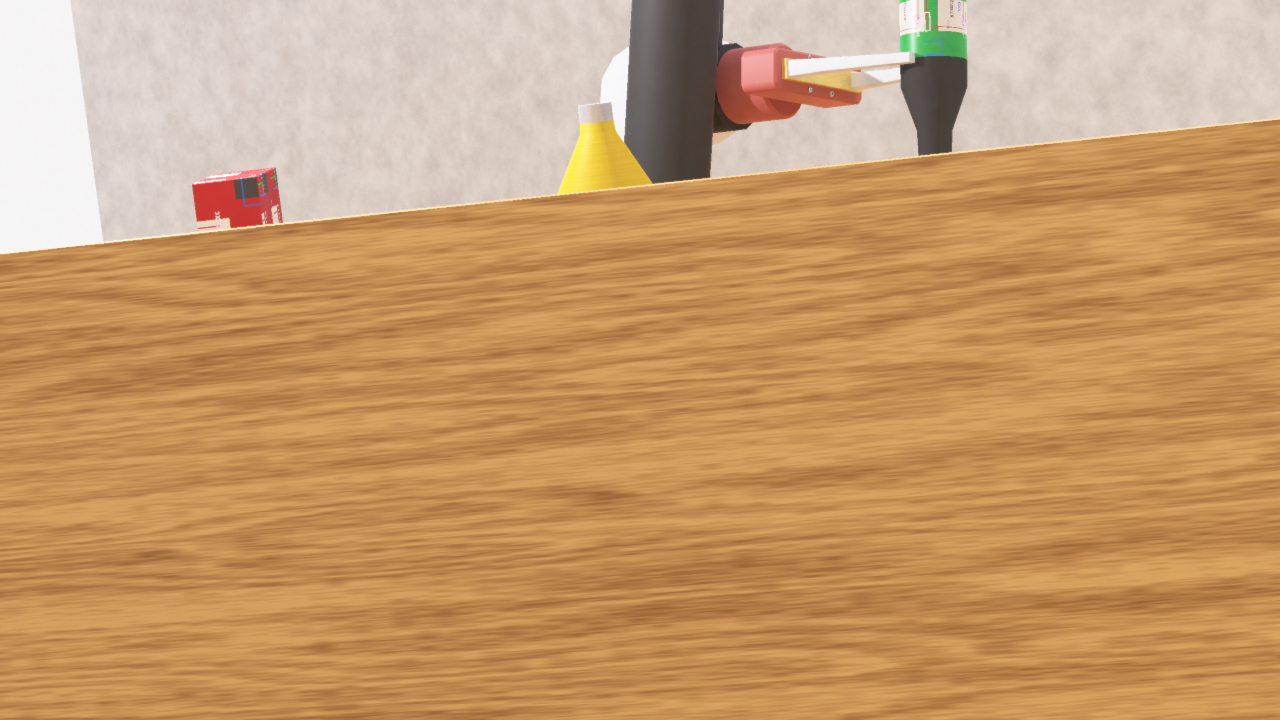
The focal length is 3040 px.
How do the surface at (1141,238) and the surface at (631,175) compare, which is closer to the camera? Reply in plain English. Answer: Should be the surface at (1141,238).
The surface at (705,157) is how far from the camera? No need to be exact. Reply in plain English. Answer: Maybe 9 feet.
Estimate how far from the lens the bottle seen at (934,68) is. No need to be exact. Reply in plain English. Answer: I'd say 9 feet.
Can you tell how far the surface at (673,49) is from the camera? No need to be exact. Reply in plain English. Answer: It's about 9 feet away.
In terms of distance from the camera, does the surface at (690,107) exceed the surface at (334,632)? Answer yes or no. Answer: Yes.
